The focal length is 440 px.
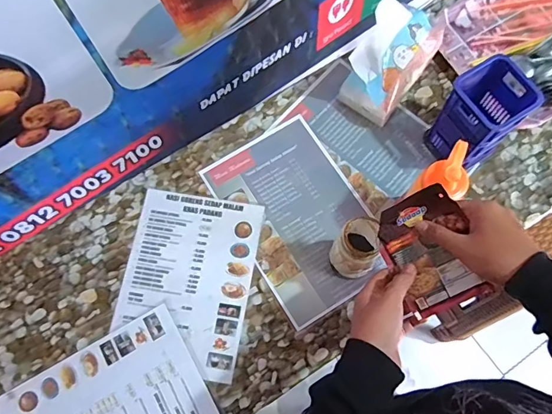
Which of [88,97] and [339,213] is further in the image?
[88,97]

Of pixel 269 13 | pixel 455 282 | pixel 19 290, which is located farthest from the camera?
pixel 269 13

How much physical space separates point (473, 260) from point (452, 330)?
0.874 metres

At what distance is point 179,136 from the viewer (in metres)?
1.410

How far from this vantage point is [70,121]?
1094 mm

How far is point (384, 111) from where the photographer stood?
0.757 metres

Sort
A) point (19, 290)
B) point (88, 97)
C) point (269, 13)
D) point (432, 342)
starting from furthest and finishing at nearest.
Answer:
point (432, 342) → point (269, 13) → point (88, 97) → point (19, 290)

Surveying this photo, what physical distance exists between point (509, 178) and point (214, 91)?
2.887 feet

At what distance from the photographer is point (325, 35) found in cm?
151.1

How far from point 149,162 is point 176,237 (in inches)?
28.23

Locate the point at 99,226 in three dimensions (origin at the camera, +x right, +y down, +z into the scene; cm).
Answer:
(-30.4, 3.5, 76.8)

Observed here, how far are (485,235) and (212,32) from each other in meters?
0.910

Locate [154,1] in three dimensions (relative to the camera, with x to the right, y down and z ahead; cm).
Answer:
(-25.7, -43.5, 97.3)

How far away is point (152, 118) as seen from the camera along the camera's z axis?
1.269 m

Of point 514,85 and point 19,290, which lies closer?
point 514,85

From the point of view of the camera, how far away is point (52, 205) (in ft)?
4.303

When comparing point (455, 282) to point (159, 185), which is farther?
point (159, 185)

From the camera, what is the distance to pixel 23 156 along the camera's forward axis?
43.43 inches

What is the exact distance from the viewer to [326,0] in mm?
1390

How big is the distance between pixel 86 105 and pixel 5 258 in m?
0.469

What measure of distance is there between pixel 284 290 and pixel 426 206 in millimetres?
288

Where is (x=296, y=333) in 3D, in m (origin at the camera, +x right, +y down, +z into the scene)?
(0.033, 0.205, 0.698)

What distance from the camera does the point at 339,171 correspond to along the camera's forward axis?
0.784m
